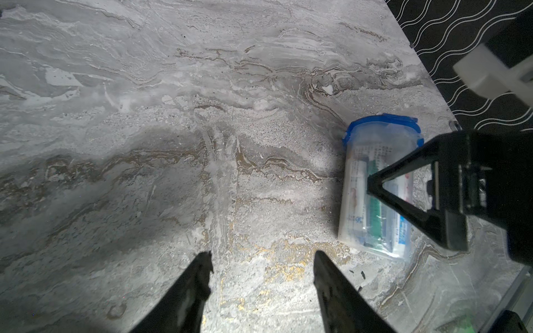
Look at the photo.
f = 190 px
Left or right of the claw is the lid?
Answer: right
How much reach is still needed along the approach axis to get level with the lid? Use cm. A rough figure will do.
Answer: 15 cm
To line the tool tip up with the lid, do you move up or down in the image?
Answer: up
